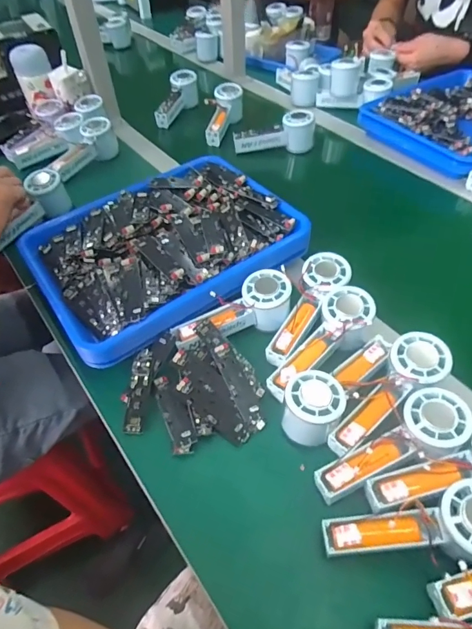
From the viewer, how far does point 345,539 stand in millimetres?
348

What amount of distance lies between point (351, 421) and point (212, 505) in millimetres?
158

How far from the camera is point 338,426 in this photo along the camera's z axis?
16.21 inches

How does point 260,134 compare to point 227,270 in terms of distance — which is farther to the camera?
point 260,134

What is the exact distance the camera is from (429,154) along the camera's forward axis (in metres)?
0.721

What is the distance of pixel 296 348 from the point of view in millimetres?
475

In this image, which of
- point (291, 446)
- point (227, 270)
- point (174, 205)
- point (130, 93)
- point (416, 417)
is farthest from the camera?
point (130, 93)

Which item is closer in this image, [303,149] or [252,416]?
[252,416]

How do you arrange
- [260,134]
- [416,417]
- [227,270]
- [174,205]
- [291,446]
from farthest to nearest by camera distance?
[260,134] > [174,205] > [227,270] > [291,446] > [416,417]

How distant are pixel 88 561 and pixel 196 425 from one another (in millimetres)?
782

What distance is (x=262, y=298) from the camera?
0.486 m

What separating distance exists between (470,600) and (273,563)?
15.3 centimetres

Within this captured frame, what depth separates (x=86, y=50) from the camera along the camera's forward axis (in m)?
0.793

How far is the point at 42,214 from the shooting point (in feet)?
2.262

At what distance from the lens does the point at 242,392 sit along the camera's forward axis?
1.495 feet

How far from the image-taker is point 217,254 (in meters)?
0.516

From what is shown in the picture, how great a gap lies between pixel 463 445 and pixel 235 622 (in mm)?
250

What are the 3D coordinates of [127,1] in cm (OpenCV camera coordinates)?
(-37.2, -107.7, 144.3)

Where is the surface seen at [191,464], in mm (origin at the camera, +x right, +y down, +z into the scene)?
(-45, 152, 426)

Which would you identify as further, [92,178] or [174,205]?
[92,178]

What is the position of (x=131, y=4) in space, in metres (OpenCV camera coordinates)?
(-0.356, -1.060, 1.434)

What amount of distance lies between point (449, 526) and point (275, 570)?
0.491ft

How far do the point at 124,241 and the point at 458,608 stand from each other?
50.5cm
